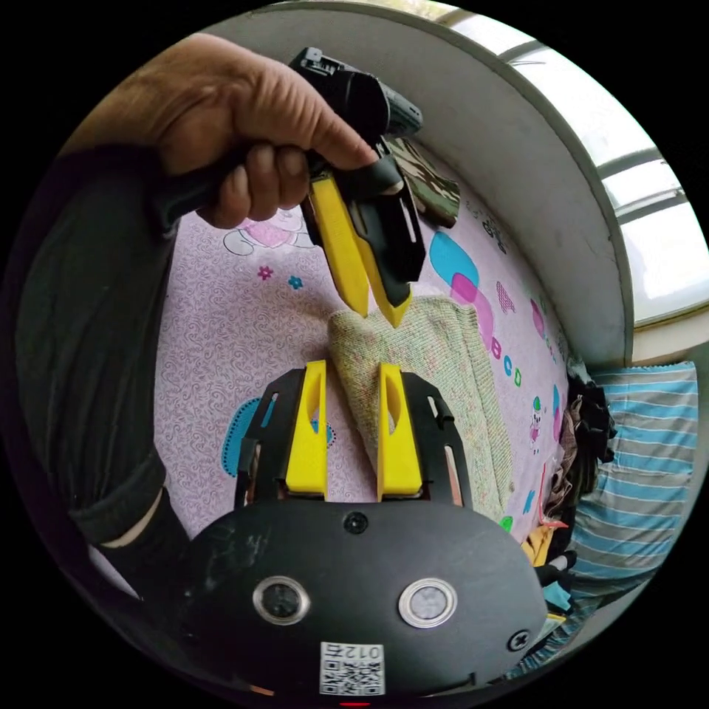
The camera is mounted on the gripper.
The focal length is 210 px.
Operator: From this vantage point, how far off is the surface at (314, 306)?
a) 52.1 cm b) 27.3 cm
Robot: b) 27.3 cm
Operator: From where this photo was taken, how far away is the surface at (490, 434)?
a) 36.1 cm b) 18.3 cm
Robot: a) 36.1 cm
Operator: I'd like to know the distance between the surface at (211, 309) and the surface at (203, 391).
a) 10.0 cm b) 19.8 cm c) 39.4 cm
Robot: a) 10.0 cm
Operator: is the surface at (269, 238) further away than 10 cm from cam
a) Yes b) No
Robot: a) Yes
